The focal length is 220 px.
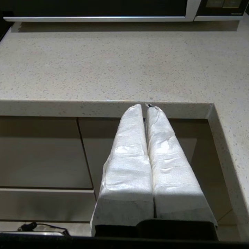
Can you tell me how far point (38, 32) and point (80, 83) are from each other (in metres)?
0.21

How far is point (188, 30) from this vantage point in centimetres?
47.0

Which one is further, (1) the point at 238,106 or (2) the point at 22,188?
(2) the point at 22,188

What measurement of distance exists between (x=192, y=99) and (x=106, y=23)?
0.28 meters

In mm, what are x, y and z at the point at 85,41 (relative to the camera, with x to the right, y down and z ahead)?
(-81, -170, 454)

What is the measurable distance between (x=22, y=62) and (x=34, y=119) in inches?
4.60

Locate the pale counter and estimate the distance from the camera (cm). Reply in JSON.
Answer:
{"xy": [121, 76], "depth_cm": 38.2}

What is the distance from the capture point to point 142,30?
0.47 metres

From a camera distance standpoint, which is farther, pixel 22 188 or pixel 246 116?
pixel 22 188

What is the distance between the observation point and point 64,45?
1.469 feet

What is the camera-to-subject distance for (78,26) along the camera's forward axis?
49.2cm

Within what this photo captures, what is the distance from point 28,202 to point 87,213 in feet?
0.69

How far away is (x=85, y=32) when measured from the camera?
1.564ft

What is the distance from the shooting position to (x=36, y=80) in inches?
15.10

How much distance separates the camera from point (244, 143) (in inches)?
11.63

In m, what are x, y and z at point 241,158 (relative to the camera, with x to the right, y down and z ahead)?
(0.148, 0.043, 0.282)

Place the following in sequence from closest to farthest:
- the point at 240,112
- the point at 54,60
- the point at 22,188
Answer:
the point at 240,112
the point at 54,60
the point at 22,188

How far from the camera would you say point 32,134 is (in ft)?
1.40
